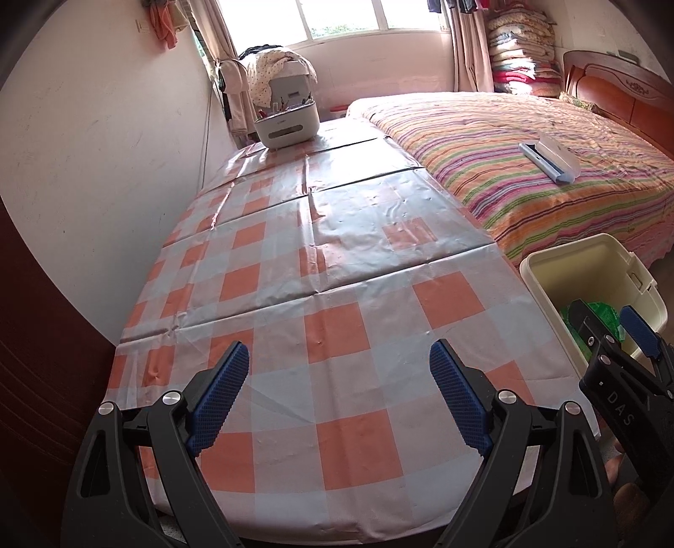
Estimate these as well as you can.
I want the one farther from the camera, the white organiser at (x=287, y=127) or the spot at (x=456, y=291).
white organiser at (x=287, y=127)
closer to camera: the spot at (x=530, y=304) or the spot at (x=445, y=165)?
spot at (x=530, y=304)
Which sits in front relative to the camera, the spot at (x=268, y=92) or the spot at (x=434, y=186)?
spot at (x=434, y=186)
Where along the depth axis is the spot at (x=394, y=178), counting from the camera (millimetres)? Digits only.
431
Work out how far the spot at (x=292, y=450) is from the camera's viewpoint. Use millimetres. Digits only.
166
